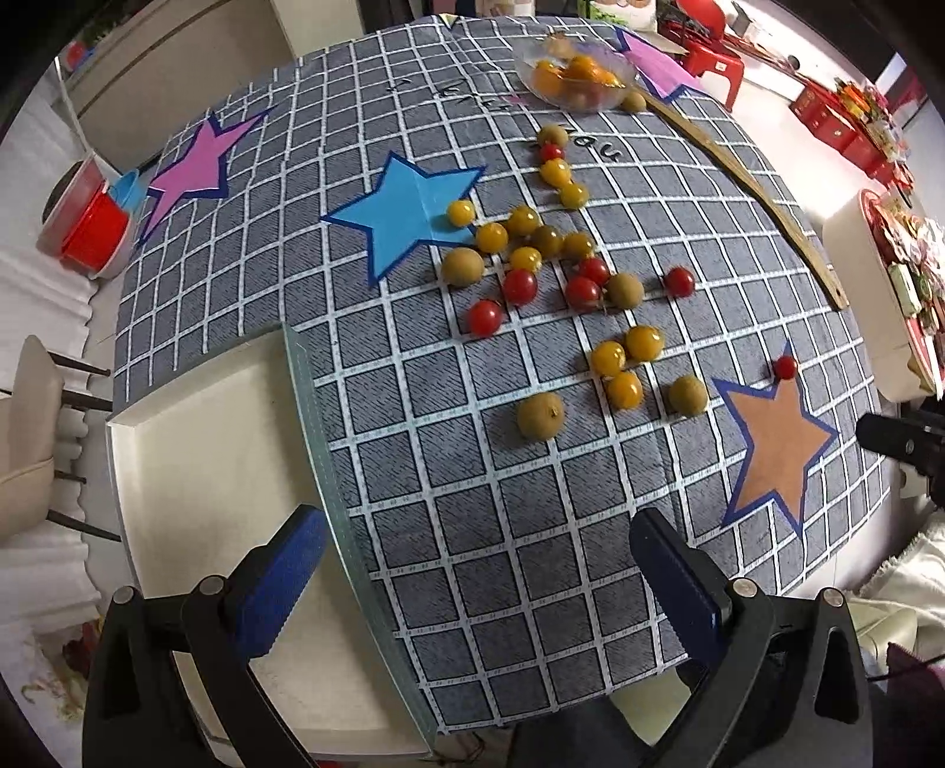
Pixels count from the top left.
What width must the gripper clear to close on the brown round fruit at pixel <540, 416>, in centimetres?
approx. 2.6 centimeters
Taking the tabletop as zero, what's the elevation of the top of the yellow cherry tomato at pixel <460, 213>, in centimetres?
approx. 1.5 centimeters
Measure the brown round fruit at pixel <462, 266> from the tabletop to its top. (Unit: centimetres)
approx. 2.1 centimeters
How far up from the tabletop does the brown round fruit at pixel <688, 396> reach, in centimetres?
approx. 2.0 centimeters
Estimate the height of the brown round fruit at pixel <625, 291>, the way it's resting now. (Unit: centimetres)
approx. 2.0 centimeters
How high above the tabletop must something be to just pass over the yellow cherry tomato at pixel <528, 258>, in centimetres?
approx. 1.5 centimeters
